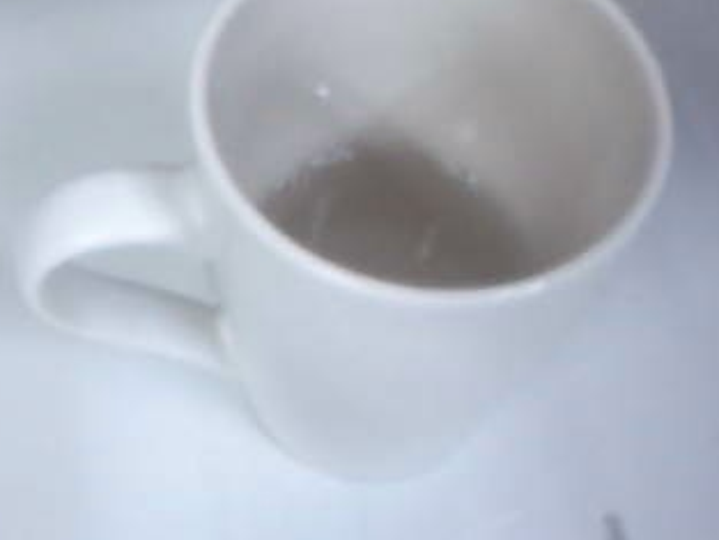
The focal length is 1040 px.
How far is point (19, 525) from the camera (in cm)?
26.2
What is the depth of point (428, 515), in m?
0.268
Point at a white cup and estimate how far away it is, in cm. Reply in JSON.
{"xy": [423, 95], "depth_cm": 23.8}
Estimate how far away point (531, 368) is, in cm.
28.9
